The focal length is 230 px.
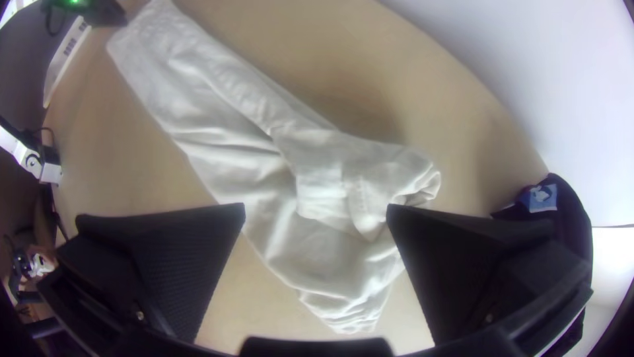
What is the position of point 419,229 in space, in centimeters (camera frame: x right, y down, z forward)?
(3.8, 2.9, 7.5)

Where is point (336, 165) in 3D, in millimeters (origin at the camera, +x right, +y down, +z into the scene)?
(17, 13, 208)

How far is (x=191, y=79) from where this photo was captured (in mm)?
257

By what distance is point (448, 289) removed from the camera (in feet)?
0.18

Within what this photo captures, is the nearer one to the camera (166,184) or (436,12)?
(166,184)

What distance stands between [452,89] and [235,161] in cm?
29.6

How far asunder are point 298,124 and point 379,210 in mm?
116

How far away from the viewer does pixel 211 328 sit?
0.710 ft

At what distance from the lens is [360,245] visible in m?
0.21

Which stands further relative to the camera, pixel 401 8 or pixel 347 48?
pixel 401 8

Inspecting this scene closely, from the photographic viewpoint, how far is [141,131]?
0.862 ft

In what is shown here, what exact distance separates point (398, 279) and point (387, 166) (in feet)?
0.48

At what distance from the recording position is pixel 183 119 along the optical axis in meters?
0.24

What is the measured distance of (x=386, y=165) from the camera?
19.8cm

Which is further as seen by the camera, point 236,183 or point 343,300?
point 236,183

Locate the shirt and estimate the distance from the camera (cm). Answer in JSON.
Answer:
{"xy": [319, 171], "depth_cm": 20.5}

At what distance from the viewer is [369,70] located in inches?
10.62

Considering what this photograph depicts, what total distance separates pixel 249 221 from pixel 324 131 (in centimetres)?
12.9
